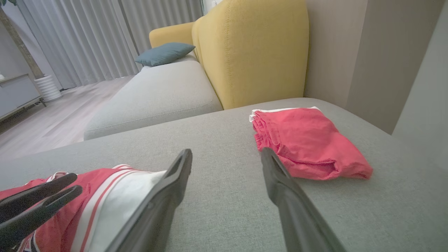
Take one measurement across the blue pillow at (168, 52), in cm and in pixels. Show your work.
Actual span ≈ 53.9 cm
Edge pixels: (139, 63), (191, 45)
Span in the image = √((191 - 139)² + (63 - 45)²) = 55 px
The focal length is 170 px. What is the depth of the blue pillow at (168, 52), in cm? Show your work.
Depth = focal length × actual span / span in the image = 170 × 53.9 / 55 = 166.6 cm
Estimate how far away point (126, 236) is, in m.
0.056
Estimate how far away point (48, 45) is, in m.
2.934
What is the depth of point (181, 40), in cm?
255.0
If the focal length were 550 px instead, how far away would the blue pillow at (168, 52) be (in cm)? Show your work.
Depth = focal length × actual span / span in the image = 550 × 53.9 / 55 = 539.0 cm
